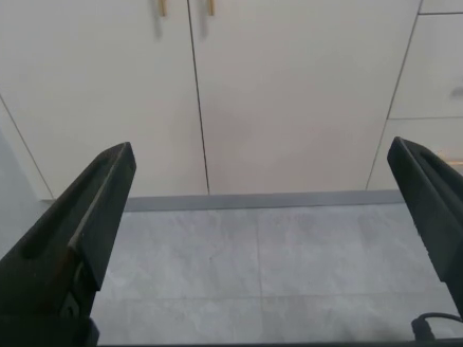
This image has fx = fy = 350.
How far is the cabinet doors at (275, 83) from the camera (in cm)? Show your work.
Physical size: about 40.2 cm
Opposite edges: (198, 83), (395, 83)
Size in the image = 395 - 198 = 197 px
Depth = focal length * physical size / size in the image = 350 * 40.2 / 197 = 71.4 cm
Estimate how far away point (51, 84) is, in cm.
67.2
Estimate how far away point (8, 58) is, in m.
0.634
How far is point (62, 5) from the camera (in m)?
0.578
